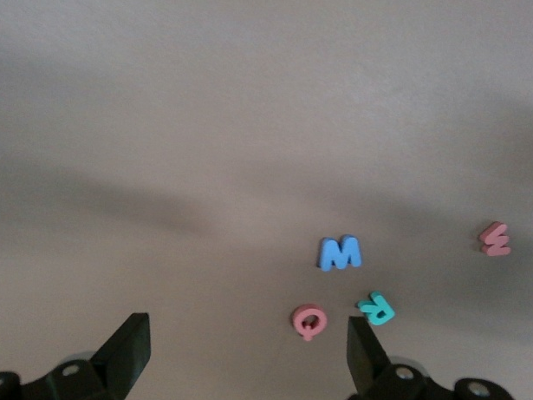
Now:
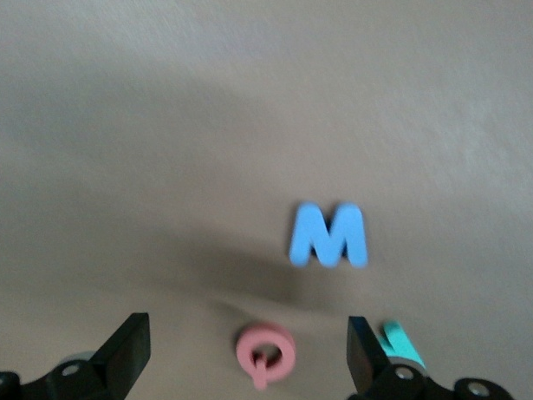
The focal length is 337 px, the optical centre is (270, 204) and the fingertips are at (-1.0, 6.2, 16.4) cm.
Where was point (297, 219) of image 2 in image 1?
[323, 248]
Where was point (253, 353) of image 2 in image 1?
[302, 322]
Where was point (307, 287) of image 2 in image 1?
[330, 281]
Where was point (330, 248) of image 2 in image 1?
[342, 260]
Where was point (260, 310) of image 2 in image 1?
[304, 296]
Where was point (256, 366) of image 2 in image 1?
[305, 328]
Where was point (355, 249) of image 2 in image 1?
[355, 259]
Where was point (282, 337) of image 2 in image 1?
[319, 310]
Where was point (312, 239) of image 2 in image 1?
[332, 257]
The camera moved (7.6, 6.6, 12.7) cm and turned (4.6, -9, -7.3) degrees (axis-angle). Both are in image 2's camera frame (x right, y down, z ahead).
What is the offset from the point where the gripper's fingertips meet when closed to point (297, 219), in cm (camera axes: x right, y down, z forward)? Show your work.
Match in image 1: (323, 248)
Lens distortion: small
Without the rotation = (323, 248) rotated by (-4.6, 9, 7.3) degrees = (372, 288)
Shift in x = 372 - 297 = 75 px
Pixels from centre = 372 - 270 = 102 px
Depth = (focal length · move right - pixels from centre · move ahead) / shift = (337 · 7.6 - 102 · 12.7) / 75 = (2561.2 - 1295.4) / 75 = 1265.8 / 75 = 16.9 cm
Right of the camera = (x - centre x) · depth / focal length = (297 - 270) · 16.9 / 337 = 1.4 cm
Down from the camera = (y - centre y) · depth / focal length = (219 - 204) · 16.9 / 337 = 0.8 cm
From the fingertips = (right, down, depth) - fingertips = (1.4, 0.8, 16.9) - (-1.0, 6.2, 16.4) = (2.4, -5.4, 0.5) cm
Is that point where the fingertips would close? no
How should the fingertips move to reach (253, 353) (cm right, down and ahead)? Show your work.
Match in image 1: (302, 322)
Lens distortion: small
Without the rotation = (302, 322) rotated by (-4.6, 9, 7.3) degrees = (340, 364)
Shift in x = 340 - 253 = 87 px
Pixels from centre = 340 - 270 = 70 px
Depth = (focal length · move right - pixels from centre · move ahead) / shift = (337 · 7.6 - 70 · 12.7) / 87 = (2561.2 - 889) / 87 = 1672.2 / 87 = 19.2 cm
Right of the camera = (x - centre x) · depth / focal length = (253 - 270) · 19.2 / 337 = -1.0 cm
Down from the camera = (y - centre y) · depth / focal length = (353 - 204) · 19.2 / 337 = 8.5 cm
From the fingertips = (right, down, depth) - fingertips = (-1.0, 8.5, 19.2) - (-1.0, 6.2, 16.4) = (0.0, 2.3, 2.8) cm
Is that point where the fingertips would close? no
